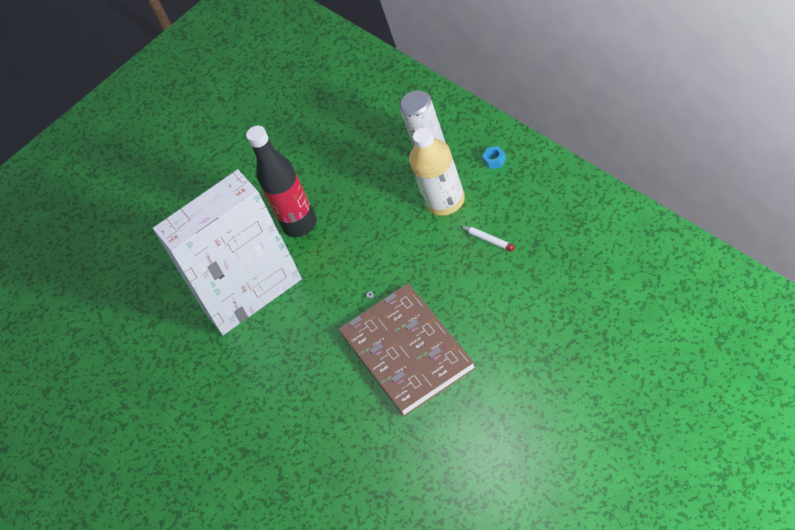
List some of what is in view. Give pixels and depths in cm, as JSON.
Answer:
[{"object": "marker", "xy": [489, 238], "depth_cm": 232.3}, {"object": "bottle", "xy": [281, 186], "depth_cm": 233.6}]

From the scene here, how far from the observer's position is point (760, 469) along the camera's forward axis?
1.99 m

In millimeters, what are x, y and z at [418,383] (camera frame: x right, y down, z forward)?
(31, 176, 2189)

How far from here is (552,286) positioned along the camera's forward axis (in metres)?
2.25

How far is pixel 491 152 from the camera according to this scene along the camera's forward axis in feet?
7.97

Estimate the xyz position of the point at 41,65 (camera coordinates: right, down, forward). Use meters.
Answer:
(-1.010, -0.566, 4.176)

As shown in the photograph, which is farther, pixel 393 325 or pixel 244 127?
pixel 244 127

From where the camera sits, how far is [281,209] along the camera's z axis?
7.808 ft

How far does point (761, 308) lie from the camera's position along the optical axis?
7.022ft

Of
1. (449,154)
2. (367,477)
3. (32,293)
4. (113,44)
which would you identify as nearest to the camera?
(367,477)

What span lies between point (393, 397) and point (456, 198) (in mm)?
370

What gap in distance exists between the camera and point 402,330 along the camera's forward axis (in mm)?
2252

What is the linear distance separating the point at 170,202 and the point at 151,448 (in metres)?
0.49

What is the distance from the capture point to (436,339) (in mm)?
2227

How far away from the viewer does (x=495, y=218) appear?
92.87 inches

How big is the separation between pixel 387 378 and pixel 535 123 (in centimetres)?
103.1

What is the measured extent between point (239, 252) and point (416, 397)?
0.35 meters

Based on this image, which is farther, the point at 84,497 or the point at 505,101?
the point at 505,101
